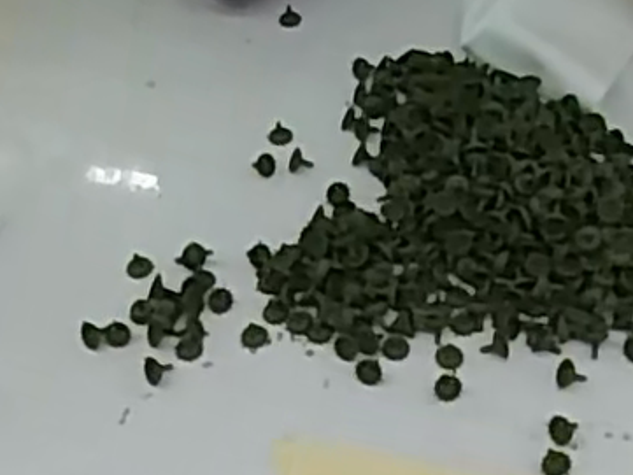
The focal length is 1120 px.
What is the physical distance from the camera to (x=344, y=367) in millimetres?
290

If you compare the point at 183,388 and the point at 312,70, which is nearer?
the point at 183,388

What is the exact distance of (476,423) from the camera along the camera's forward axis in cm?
27.6

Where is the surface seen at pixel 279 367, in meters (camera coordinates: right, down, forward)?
(-0.010, 0.034, 0.293)

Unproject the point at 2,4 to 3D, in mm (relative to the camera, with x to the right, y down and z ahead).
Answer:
(-112, -83, 398)

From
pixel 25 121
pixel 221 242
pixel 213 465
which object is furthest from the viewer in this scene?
pixel 25 121

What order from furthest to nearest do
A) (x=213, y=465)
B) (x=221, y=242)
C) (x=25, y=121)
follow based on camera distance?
(x=25, y=121) → (x=221, y=242) → (x=213, y=465)

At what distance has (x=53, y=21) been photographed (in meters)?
0.391

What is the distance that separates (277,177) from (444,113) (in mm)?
53

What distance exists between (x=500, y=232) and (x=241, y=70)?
0.370ft

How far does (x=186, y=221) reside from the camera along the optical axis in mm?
320

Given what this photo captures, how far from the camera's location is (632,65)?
348mm

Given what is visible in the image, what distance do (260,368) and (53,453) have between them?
5.6cm

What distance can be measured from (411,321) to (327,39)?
115mm

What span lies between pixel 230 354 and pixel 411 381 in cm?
4.9

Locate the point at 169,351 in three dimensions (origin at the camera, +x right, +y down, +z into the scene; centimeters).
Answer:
(-3.9, 3.0, 29.7)

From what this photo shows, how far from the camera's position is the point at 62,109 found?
359 mm

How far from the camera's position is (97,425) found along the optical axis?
0.286m

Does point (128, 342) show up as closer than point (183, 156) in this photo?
Yes

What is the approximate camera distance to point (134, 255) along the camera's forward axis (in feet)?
1.036

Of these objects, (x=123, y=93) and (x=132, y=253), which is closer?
(x=132, y=253)

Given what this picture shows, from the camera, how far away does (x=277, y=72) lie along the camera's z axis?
1.181 feet
